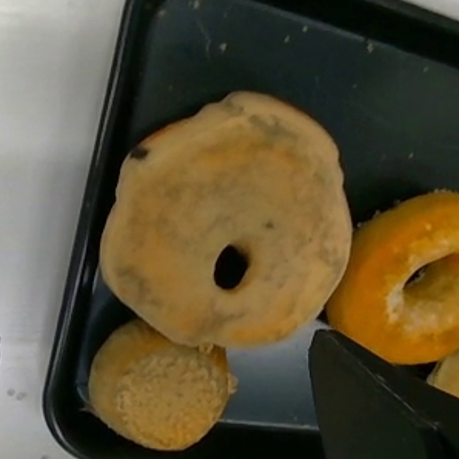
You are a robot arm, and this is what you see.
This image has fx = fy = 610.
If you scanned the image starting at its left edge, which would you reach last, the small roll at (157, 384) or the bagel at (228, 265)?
the bagel
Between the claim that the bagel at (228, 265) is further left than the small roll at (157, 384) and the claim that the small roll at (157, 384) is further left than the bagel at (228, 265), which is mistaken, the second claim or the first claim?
the first claim
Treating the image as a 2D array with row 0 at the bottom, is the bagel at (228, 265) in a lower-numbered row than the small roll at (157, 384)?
no
